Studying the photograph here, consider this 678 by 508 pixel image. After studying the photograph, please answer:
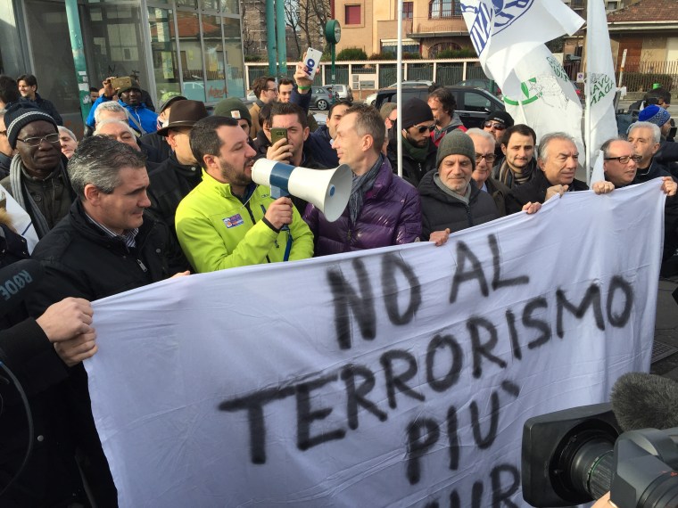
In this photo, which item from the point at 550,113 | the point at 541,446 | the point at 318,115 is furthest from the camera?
the point at 318,115

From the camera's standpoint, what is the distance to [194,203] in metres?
2.43

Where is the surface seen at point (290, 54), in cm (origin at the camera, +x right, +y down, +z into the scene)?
(-435, -1784, 5072)

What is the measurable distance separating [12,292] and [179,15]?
45.6 feet

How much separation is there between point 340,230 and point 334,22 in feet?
33.5

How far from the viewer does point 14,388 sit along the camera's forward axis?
1368 mm

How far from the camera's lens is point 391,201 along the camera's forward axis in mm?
2652

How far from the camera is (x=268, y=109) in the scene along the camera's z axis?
3.95 meters

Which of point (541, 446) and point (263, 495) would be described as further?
point (263, 495)

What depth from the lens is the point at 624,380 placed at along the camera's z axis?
102cm

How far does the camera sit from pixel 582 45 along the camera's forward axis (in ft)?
118

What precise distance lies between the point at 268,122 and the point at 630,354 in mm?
2562

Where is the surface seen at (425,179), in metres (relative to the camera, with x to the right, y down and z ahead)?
(0.46, -0.40, 3.02)

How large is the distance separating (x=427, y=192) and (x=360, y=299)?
3.11 ft

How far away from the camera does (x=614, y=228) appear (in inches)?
113

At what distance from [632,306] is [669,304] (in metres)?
2.61

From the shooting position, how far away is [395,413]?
7.39 ft

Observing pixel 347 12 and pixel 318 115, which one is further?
pixel 347 12

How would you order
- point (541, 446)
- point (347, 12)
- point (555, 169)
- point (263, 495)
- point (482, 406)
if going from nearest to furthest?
point (541, 446), point (263, 495), point (482, 406), point (555, 169), point (347, 12)

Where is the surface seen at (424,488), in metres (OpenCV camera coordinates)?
(0.35, 0.97, 2.34)

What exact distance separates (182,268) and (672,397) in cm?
194

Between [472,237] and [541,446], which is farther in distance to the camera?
[472,237]

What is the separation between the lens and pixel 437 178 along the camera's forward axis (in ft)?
9.77
